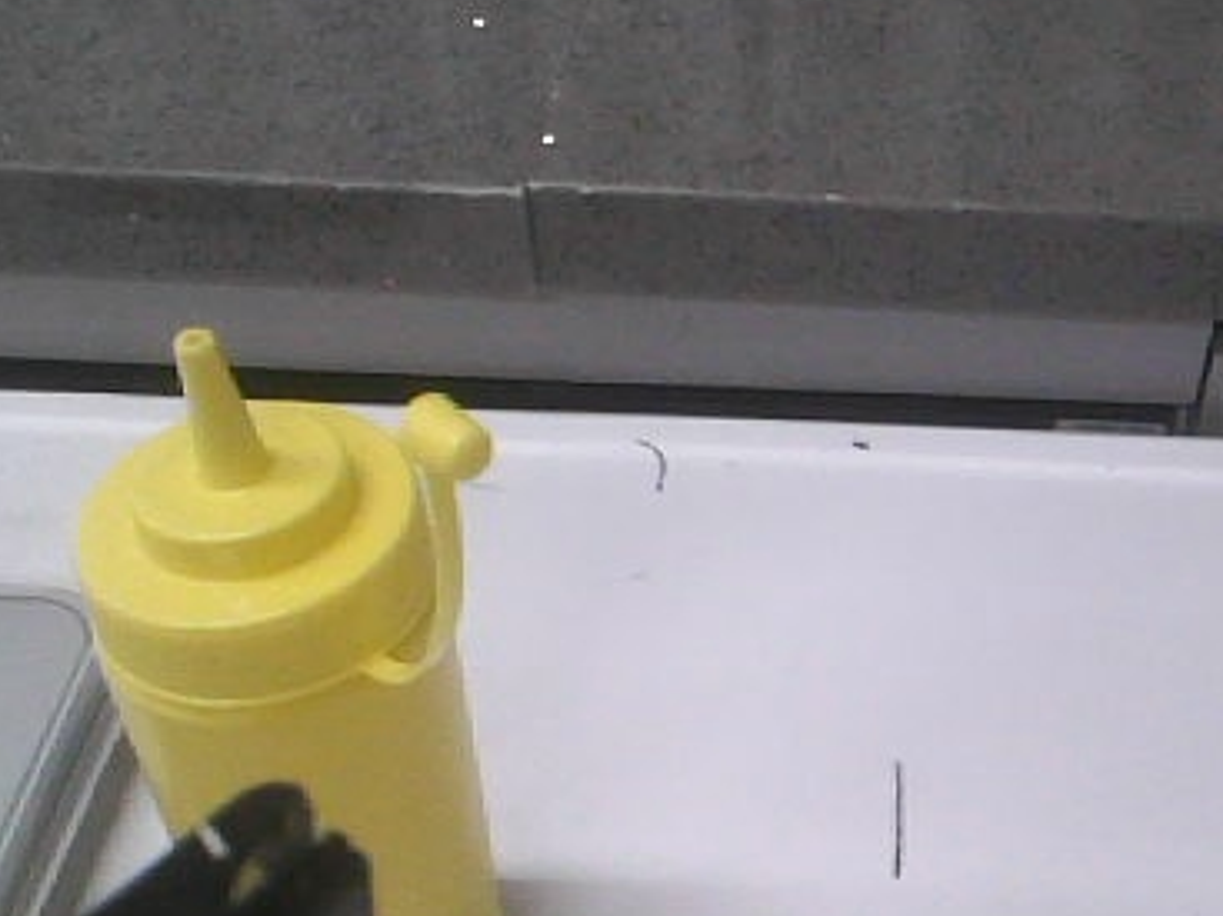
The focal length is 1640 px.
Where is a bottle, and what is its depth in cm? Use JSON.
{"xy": [301, 697], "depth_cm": 28.5}
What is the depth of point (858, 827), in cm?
44.0
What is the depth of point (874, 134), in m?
0.533
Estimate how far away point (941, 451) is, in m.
0.557
